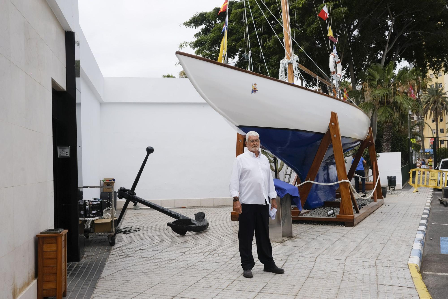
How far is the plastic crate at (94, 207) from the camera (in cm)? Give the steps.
Endpoints: (83, 208), (103, 208)
Real span ~ 31.4 cm
Span in the image = 103 - 83 = 20 px
Focal length ~ 380 px
Depth = focal length * real span / span in the image = 380 * 31.4 / 20 = 596.6 cm
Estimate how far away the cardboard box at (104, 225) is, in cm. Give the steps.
Endpoints: (93, 225), (115, 225)
Real span ~ 32.7 cm
Span in the image = 115 - 93 = 22 px
Depth = focal length * real span / span in the image = 380 * 32.7 / 22 = 564.8 cm
